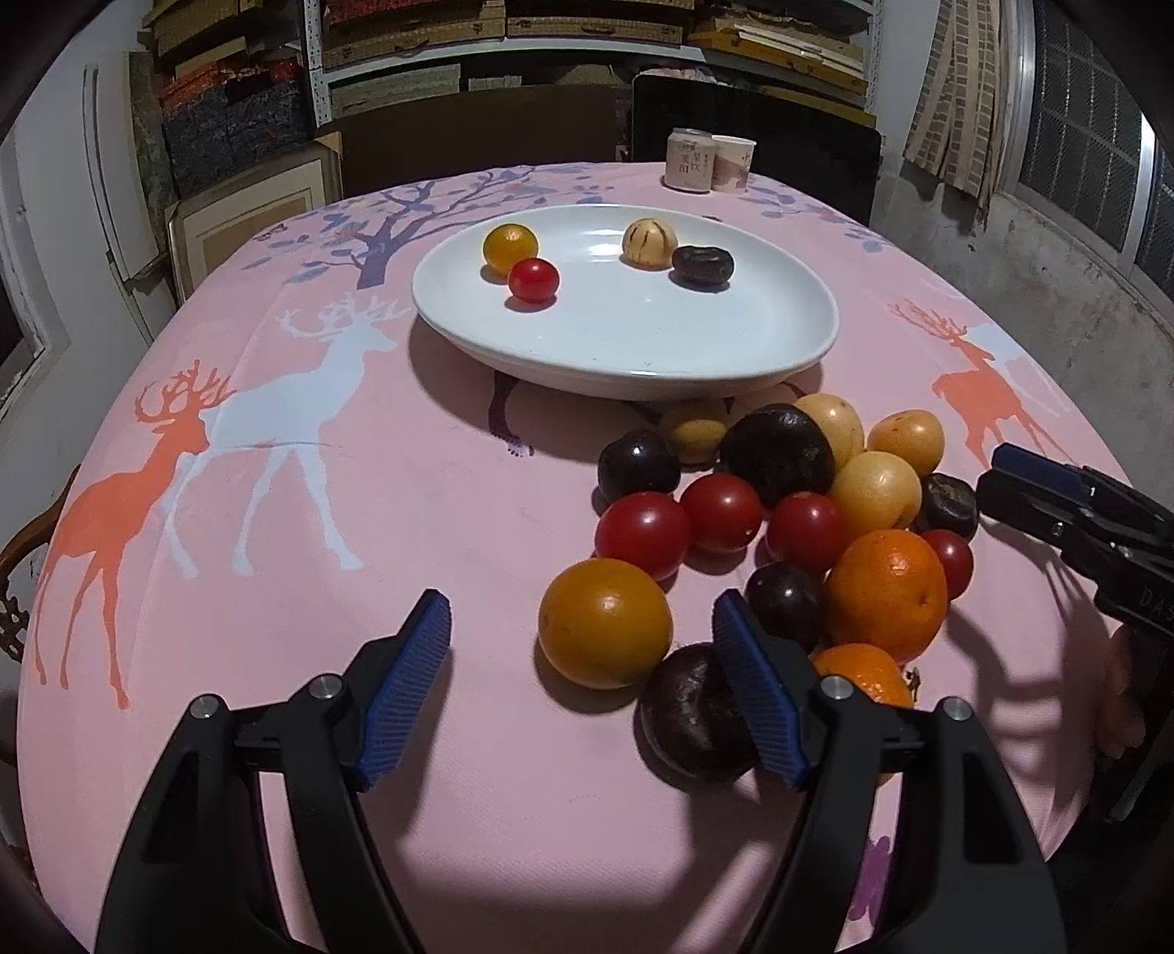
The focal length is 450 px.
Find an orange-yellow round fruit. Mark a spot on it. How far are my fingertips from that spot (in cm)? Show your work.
Where the fingertips would meet: pixel (579, 601), depth ~ 13.1 cm
Orange-yellow round fruit: pixel (605, 621), depth ~ 11.1 cm
Forward = object depth - fingertip depth = 11.1 - 13.1 = -2.0 cm
Right of the fingertips ~ 0.7 cm
Down from the fingertips ~ 0.0 cm
Distance = sqrt(forward**2 + right**2 + down**2) = sqrt((-2.0)**2 + 0.7**2 + 0.0**2) = 2.1 cm
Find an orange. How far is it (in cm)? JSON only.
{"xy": [886, 588], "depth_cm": 11.1}
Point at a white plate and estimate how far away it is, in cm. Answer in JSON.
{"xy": [621, 332], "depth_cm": 23.9}
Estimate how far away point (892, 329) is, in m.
0.29
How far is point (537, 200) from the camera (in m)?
0.45
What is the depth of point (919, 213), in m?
1.08
